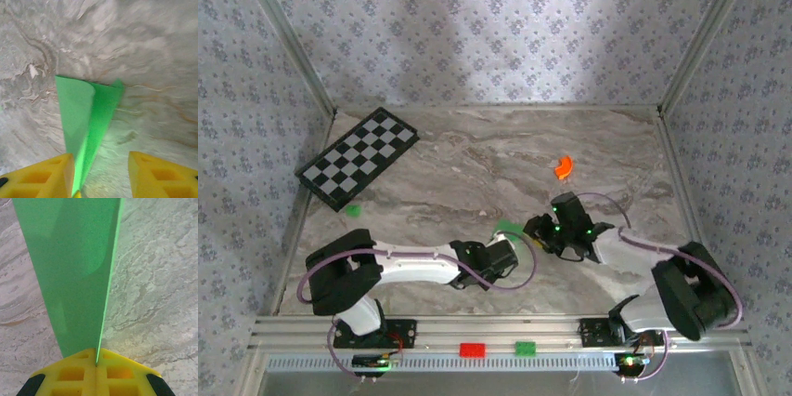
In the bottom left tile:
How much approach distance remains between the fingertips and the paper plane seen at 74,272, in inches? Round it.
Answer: 1
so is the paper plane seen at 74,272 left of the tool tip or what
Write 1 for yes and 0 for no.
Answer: 1
